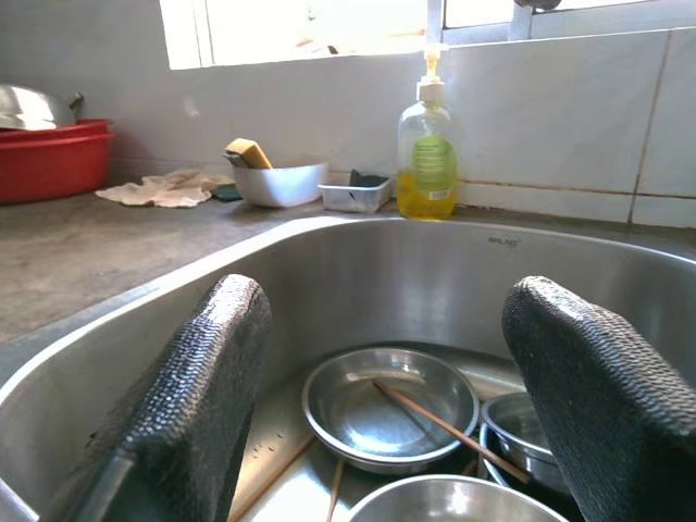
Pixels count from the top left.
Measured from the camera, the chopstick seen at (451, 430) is 42.3 cm away.
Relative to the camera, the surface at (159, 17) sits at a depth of 73.3 cm.
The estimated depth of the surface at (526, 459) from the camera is 35.6 cm.
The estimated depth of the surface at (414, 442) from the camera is 43.7 cm.
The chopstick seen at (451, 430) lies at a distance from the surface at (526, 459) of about 8.1 cm.
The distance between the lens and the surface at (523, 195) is 51.7 cm.
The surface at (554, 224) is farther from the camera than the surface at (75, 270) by 8.2 cm.
